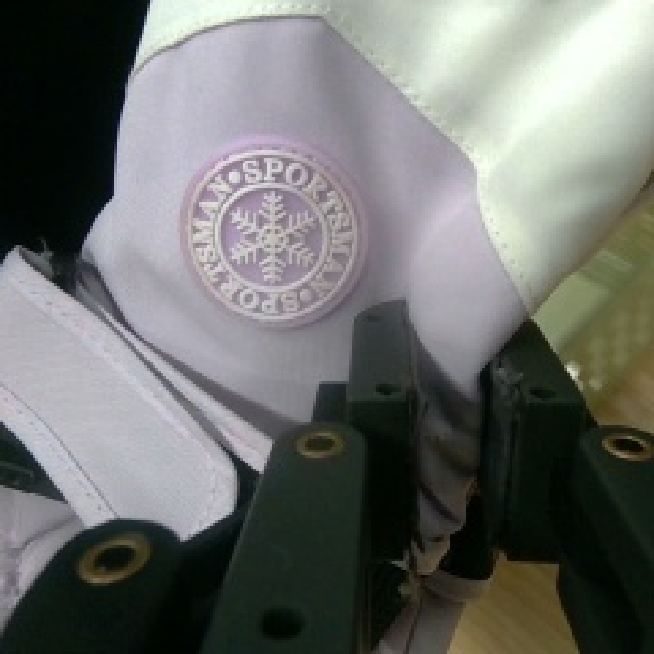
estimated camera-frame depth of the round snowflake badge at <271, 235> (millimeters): 92
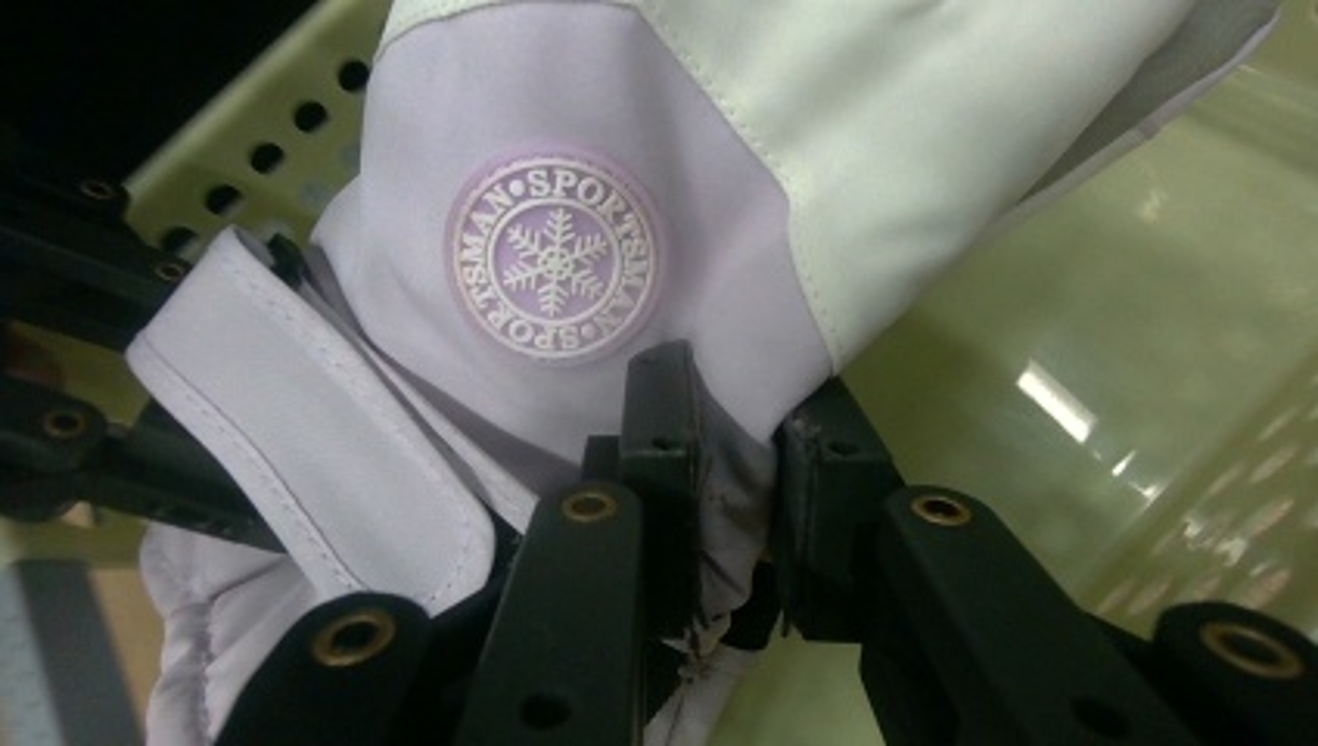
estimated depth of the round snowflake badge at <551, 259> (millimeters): 92
